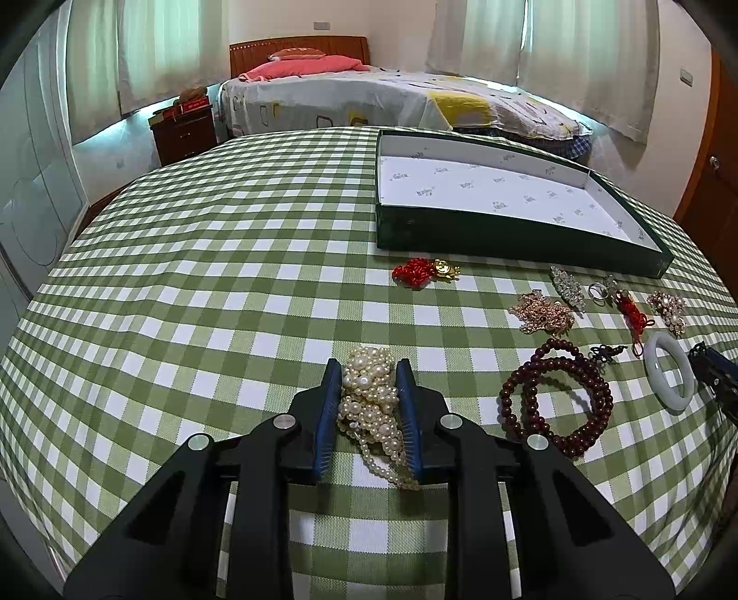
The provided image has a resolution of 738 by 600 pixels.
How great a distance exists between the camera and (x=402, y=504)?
0.09m

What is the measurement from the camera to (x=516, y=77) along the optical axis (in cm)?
122.8

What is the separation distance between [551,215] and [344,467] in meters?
0.30

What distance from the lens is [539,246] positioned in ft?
0.60

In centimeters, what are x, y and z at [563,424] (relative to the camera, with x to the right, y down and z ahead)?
(9.8, 6.4, 10.9)

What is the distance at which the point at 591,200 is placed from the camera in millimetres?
300

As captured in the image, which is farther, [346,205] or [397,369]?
[346,205]

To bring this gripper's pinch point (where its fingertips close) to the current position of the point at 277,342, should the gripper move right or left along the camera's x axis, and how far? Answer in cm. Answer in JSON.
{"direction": "left", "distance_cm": 4.8}

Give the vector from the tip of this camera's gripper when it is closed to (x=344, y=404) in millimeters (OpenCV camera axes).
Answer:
(-10, 9, -17)

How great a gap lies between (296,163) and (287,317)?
0.813 feet

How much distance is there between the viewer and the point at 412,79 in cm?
81.0

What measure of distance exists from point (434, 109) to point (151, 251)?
1.836 feet

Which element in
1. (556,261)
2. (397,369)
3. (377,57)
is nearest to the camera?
(397,369)

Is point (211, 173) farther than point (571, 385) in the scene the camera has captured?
Yes

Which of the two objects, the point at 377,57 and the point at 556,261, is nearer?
the point at 556,261

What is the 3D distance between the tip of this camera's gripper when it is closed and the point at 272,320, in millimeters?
63

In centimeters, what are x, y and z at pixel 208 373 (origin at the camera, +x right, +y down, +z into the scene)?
(-8.4, 3.9, 12.8)

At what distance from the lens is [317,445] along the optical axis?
7.0 cm

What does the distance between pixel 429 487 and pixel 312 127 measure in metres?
1.00

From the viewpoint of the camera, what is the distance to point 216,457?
0.201ft

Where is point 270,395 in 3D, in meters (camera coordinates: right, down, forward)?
(-0.047, 0.046, 0.123)

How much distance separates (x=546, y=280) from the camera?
0.594ft

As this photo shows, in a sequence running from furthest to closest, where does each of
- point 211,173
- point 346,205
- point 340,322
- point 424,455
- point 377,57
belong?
point 377,57, point 211,173, point 346,205, point 340,322, point 424,455

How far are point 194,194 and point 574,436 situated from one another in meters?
0.40

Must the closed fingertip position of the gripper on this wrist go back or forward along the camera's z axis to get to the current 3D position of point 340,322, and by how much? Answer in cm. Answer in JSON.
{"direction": "forward", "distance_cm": 2.3}

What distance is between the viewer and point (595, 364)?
0.12 meters

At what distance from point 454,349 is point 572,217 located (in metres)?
0.24
